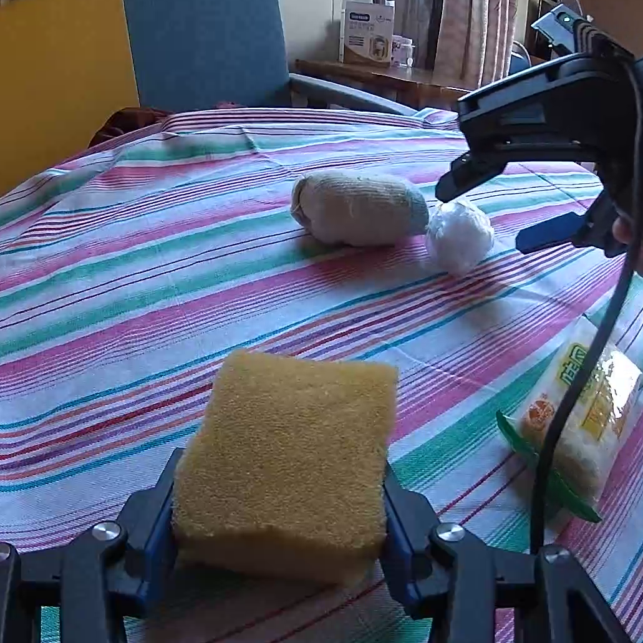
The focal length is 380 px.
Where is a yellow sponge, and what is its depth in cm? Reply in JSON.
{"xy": [283, 465], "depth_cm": 9.2}
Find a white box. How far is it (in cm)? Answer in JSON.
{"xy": [359, 40], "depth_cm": 84.4}
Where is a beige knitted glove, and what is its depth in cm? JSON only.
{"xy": [359, 209], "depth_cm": 19.8}
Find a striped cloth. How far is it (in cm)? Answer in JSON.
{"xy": [43, 350], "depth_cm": 16.2}
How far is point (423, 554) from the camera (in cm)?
6.9
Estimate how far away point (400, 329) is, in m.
0.177
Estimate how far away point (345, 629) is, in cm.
8.9
